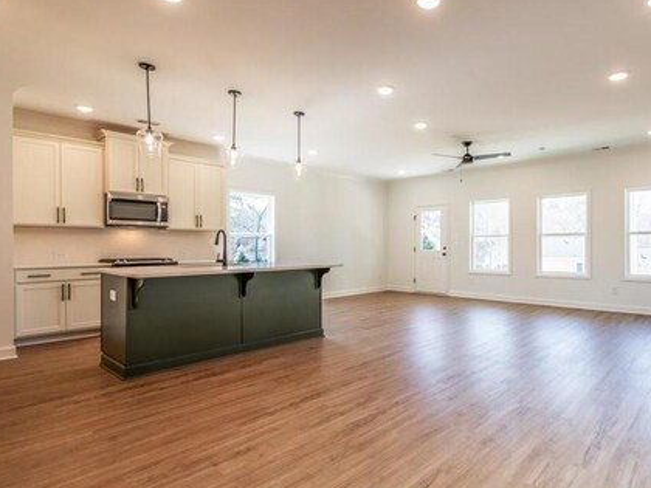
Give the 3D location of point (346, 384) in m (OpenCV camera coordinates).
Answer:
(0.19, 1.16, 3.52)

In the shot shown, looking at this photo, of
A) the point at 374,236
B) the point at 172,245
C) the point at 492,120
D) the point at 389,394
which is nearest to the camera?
the point at 389,394

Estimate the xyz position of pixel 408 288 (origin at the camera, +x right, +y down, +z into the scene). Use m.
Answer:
(2.01, 1.06, 9.86)

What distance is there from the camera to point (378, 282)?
33.5 feet

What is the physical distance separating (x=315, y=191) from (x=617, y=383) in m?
6.63

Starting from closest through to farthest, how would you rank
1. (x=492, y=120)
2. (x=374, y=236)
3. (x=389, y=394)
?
(x=389, y=394) < (x=492, y=120) < (x=374, y=236)

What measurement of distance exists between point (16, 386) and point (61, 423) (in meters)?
1.14

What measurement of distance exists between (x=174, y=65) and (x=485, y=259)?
6721 mm

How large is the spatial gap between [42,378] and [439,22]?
4.38 m

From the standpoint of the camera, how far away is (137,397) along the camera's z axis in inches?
137

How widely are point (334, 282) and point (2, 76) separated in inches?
246

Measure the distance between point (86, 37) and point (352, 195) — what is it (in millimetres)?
6588

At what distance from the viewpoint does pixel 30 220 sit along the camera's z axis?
5.47 m

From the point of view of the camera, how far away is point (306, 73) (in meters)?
3.98

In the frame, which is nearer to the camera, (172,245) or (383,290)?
(172,245)

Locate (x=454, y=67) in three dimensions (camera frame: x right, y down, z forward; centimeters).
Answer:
(117, -159, 366)

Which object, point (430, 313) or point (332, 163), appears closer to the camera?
point (430, 313)

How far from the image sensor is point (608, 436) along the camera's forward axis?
2.39 meters

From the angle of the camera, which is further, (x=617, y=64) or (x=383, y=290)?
(x=383, y=290)

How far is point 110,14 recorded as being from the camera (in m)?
3.16

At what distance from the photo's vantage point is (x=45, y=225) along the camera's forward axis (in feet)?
18.4

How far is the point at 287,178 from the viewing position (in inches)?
331

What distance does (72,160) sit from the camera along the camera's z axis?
572 cm
